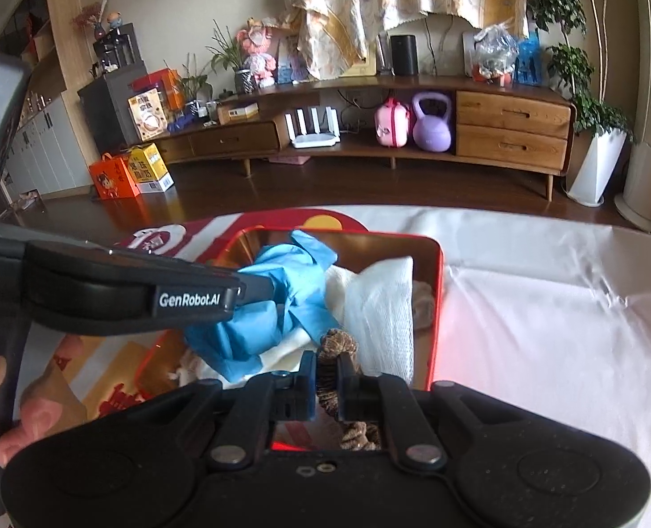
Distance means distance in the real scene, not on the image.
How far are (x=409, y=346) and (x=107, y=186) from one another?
256.1 centimetres

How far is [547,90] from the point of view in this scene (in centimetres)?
110.8

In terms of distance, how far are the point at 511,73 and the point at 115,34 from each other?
245.4 centimetres

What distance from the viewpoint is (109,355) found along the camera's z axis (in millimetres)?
284

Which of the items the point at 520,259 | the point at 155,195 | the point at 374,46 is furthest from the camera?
the point at 155,195

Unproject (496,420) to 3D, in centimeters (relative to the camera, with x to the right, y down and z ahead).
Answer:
(4.1, 3.7, 6.6)

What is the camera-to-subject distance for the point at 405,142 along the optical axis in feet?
4.699

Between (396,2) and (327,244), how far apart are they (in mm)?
1455

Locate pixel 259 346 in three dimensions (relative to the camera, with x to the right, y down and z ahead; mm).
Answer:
(-36, 44, 173)

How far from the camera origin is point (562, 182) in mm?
1295

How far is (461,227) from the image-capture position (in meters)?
0.360

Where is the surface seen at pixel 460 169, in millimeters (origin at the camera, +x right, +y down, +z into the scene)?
(660, -470, 1496)

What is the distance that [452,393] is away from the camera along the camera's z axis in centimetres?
7.9

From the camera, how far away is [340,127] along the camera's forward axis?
1.682m

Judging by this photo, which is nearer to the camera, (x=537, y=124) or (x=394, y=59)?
(x=537, y=124)

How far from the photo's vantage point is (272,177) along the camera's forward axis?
5.712ft

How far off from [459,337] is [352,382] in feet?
0.598

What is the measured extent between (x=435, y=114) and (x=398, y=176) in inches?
14.20

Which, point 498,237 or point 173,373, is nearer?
point 173,373

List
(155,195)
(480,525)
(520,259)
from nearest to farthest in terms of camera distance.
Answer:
(480,525) → (520,259) → (155,195)

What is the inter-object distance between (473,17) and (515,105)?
1.468ft

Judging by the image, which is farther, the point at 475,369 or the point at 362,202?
the point at 362,202

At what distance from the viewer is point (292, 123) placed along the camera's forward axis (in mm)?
1600
